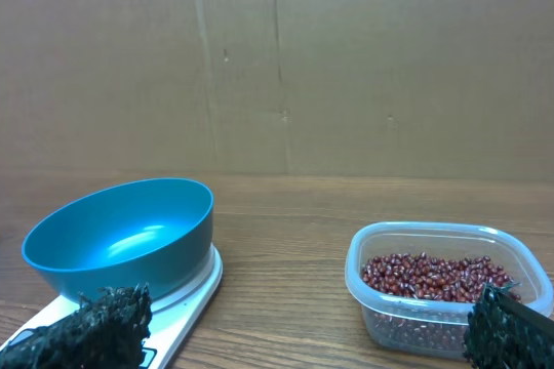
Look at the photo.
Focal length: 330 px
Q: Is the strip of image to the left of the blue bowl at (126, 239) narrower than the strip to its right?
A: yes
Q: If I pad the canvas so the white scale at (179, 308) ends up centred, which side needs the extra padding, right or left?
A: left
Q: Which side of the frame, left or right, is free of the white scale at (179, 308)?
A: right
